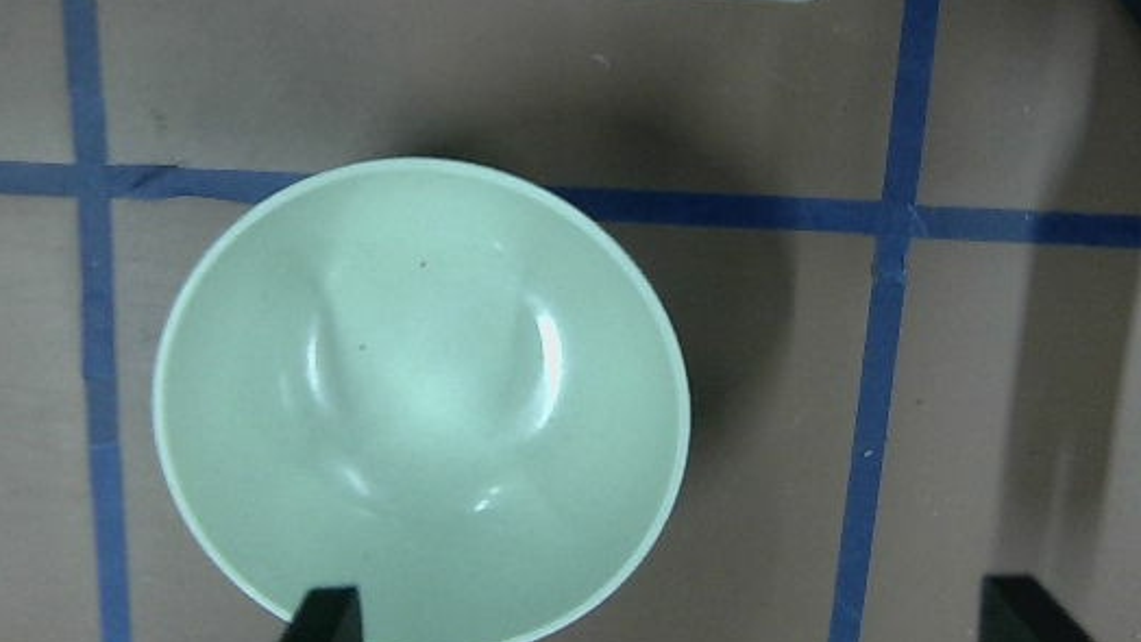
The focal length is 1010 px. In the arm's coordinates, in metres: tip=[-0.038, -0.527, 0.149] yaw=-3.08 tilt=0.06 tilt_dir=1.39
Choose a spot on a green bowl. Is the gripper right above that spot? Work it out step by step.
Green bowl: at (423, 379)
Going straight down, the gripper lands at: (641, 390)
Offset right in the image ≈ -0.065 m
Offset up in the image ≈ -0.007 m
Image right, in the arm's axes = (cos(yaw), sin(yaw)) = (cos(-3.08), sin(-3.08)) = (-0.998, -0.062)
Image up, in the arm's axes = (-sin(yaw), cos(yaw)) = (0.062, -0.998)
Move = offset right * image right + offset up * image up = -0.065 * (-0.998, -0.062) + (-0.007) * (0.062, -0.998) = (0.064, 0.011) m
New position = tip + move = (-0.038, -0.527) + (0.064, 0.011) = (0.026, -0.516) m
Distance to move = sqrt(0.064^2 + 0.011^2) = 0.065 m
Lined up (within 0.02 m)? 0.065 >= 0.02, so no
